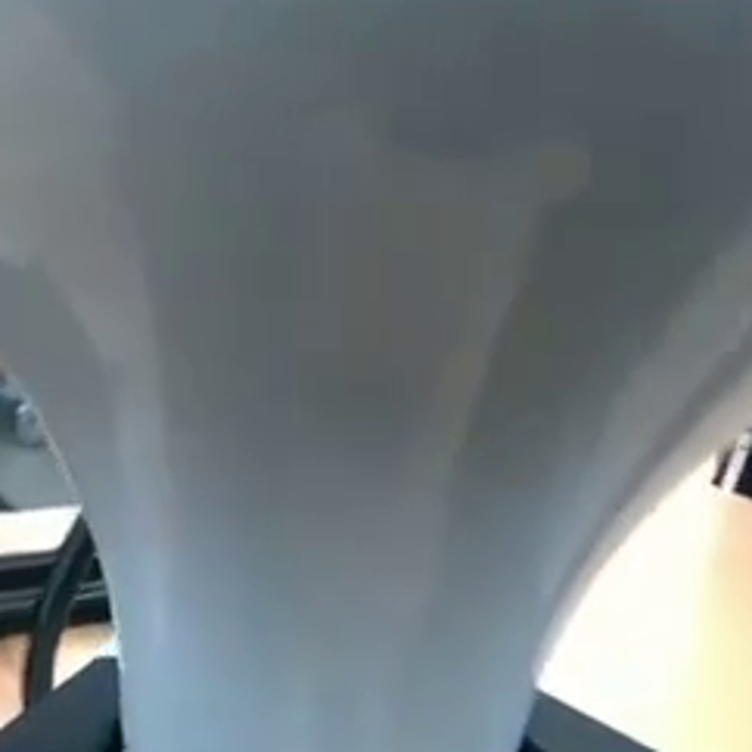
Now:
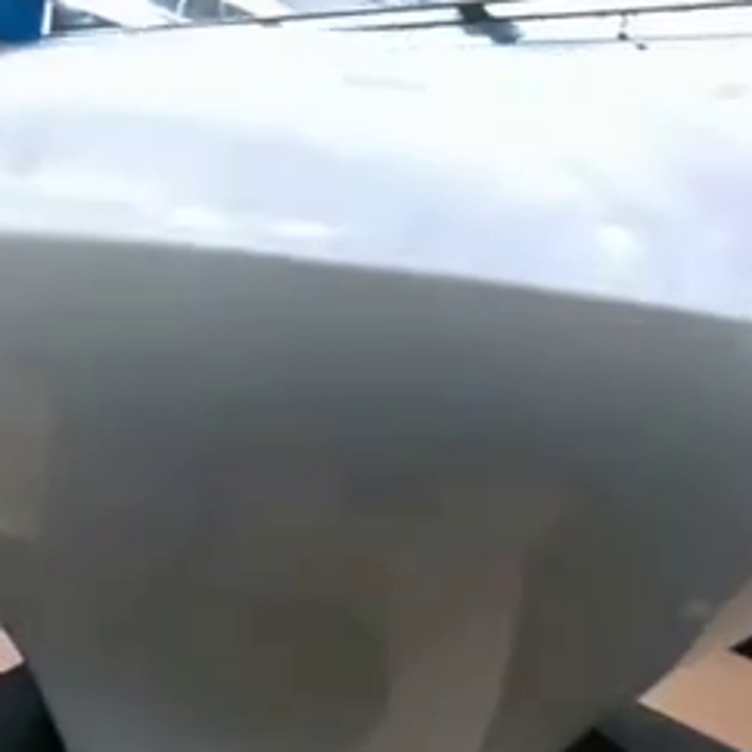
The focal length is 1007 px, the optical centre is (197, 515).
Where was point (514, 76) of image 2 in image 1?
out of view
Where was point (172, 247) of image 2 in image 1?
out of view
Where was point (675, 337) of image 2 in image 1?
out of view
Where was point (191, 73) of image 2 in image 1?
out of view
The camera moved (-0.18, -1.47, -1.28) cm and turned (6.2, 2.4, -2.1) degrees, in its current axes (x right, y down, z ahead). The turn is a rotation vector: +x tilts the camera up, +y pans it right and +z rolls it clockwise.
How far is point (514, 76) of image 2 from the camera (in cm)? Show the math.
In image 1: out of view, so can't triangulate
Depth ~ 6.1 cm
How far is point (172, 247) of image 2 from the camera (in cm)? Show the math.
In image 1: out of view, so can't triangulate
Depth ~ 5.6 cm
